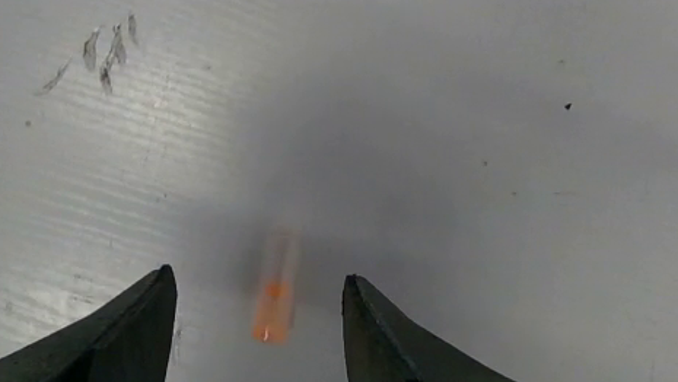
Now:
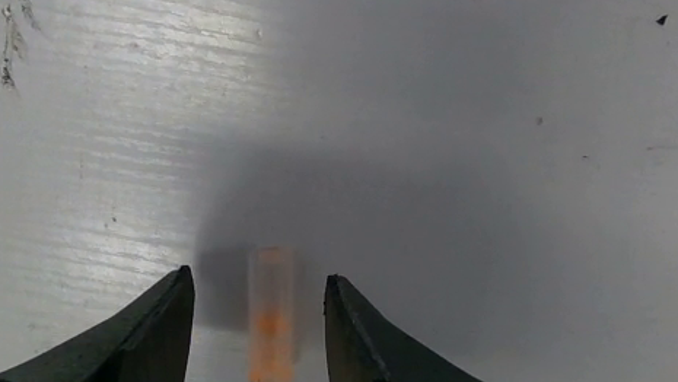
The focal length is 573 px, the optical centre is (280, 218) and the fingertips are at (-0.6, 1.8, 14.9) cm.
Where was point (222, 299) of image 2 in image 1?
[237, 268]
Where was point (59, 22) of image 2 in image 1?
[154, 42]
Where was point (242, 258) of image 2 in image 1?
[258, 237]
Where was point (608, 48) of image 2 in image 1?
[533, 120]
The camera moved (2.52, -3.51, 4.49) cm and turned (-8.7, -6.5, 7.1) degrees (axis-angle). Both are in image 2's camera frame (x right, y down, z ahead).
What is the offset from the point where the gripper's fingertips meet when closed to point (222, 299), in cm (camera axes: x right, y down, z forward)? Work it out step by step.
In image 1: (237, 268)
Lens distortion: small
Without the rotation = (237, 268) rotated by (8.7, 6.5, -7.1) degrees = (303, 182)
Parallax in y = 182 - 299 = -117 px
Pixels from centre = 182 - 218 = -36 px
Depth = (focal length · move down - pixels from centre · move ahead) / parallax = (573 · (-3.51) - (-36) · 4.49) / (-117) = (-2011.23 - (-161.64)) / (-117) = -1849.59 / (-117) = 15.8 cm
Right of the camera = (x - centre x) · depth / focal length = (222 - 280) · 15.8 / 573 = -1.6 cm
Down from the camera = (y - centre y) · depth / focal length = (299 - 218) · 15.8 / 573 = 2.2 cm
Offset = (right, down, depth) - fingertips = (-1.6, 2.2, 15.8) - (-0.6, 1.8, 14.9) = (-1.0, 0.4, 0.9) cm
Would closing now pinch that exact spot? yes
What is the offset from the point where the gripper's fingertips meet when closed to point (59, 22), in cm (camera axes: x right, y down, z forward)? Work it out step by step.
In image 1: (154, 42)
Lens distortion: small
Without the rotation = (154, 42) rotated by (8.7, 6.5, -7.1) degrees = (189, -40)
Parallax in x = 189 - 59 = 130 px
Pixels from centre = 189 - 280 = -91 px
Depth = (focal length · move right - pixels from centre · move ahead) / parallax = (573 · 2.52 - (-91) · 4.49) / 130 = (1443.96 - (-408.59)) / 130 = 1852.55 / 130 = 14.3 cm
Right of the camera = (x - centre x) · depth / focal length = (59 - 280) · 14.3 / 573 = -5.5 cm
Down from the camera = (y - centre y) · depth / focal length = (22 - 218) · 14.3 / 573 = -4.9 cm
Offset = (right, down, depth) - fingertips = (-5.5, -4.9, 14.3) - (-0.6, 1.8, 14.9) = (-4.9, -6.7, -0.6) cm
Would closing now pinch that exact spot? no
